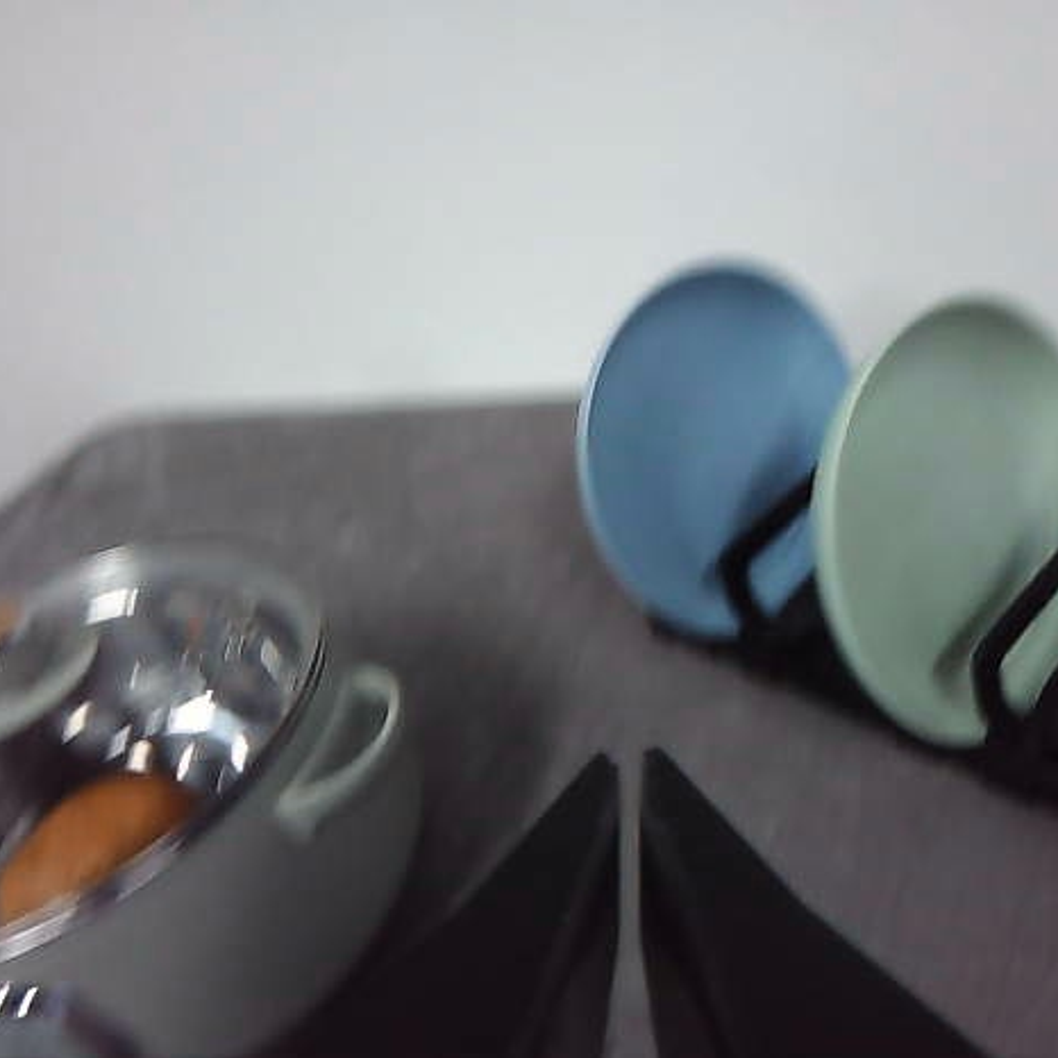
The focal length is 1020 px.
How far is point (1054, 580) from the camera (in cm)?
46.1
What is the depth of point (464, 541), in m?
0.739
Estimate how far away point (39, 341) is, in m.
1.075
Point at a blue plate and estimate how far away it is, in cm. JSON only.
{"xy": [714, 391], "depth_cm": 56.1}
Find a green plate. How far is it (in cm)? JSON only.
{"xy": [961, 466], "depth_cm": 48.0}
